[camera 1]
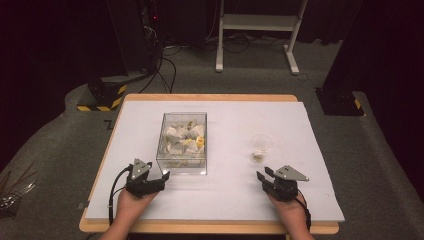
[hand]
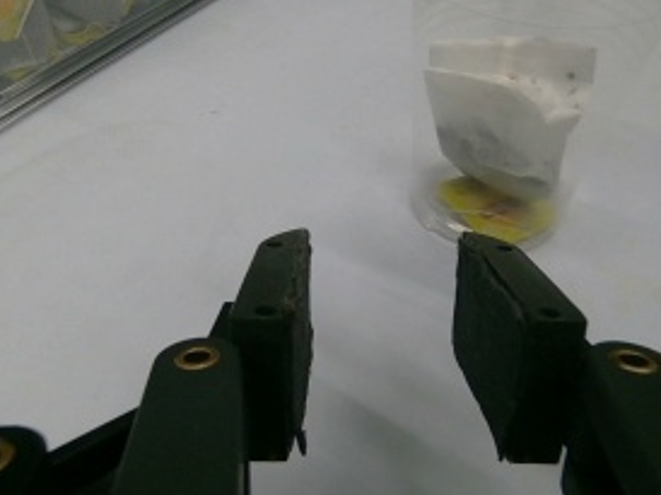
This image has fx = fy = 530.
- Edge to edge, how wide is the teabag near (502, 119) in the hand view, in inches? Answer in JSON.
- {"value_in": 1.5}
